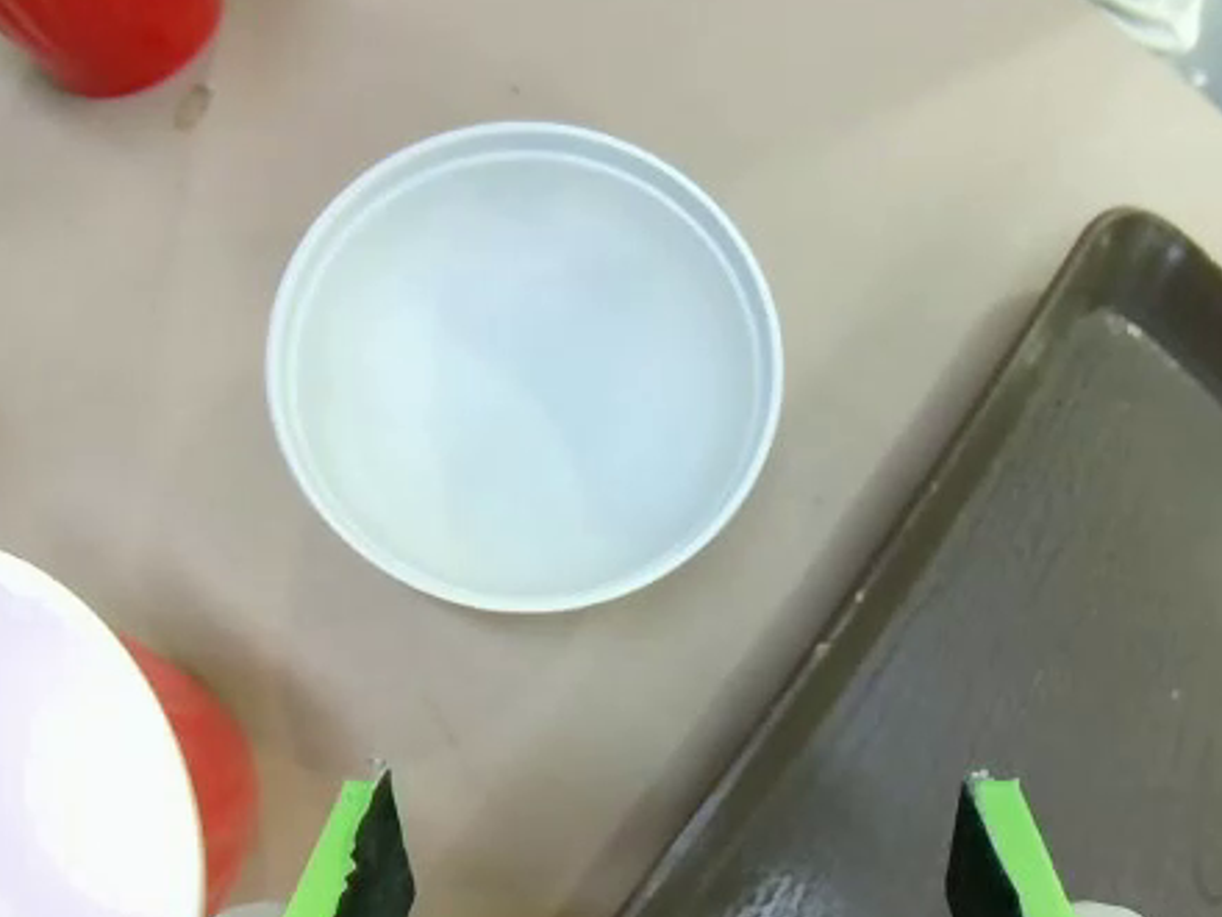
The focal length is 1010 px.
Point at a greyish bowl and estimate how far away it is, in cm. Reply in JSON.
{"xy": [523, 368], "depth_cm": 26.0}
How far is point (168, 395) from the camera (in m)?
0.25
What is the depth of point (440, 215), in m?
0.24
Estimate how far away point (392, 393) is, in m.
0.25
